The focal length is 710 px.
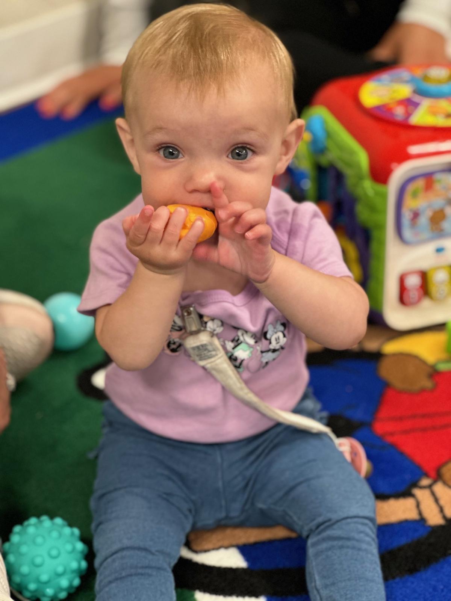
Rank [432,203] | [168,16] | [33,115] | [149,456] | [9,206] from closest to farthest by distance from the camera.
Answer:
[168,16], [149,456], [432,203], [9,206], [33,115]

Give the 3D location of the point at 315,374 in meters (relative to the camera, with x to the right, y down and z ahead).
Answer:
(0.14, 0.11, 1.07)

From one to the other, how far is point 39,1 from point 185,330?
1.86 meters

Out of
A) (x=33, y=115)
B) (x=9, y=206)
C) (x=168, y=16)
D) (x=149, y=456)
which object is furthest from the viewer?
(x=33, y=115)

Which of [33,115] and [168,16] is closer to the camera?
[168,16]

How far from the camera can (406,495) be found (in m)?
0.86

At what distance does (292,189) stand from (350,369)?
43 centimetres

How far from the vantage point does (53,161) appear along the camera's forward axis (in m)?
1.80

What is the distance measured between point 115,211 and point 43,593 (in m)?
0.95

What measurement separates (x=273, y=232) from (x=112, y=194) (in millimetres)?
925

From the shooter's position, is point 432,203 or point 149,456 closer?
point 149,456

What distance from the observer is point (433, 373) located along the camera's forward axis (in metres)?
1.06

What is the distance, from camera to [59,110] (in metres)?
2.11

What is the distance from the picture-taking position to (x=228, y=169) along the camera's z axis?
2.04 ft

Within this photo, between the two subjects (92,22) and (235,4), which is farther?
(92,22)

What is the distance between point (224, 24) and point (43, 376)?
66 cm

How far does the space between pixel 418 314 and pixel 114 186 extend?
80 cm

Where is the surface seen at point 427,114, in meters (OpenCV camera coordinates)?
(0.31, -0.28, 1.08)

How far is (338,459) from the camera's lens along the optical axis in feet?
2.58

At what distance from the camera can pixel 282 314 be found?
0.75 metres

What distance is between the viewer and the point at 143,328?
66cm

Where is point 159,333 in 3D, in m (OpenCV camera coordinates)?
(-0.06, 0.03, 0.67)

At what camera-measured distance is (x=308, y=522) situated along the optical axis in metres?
0.73
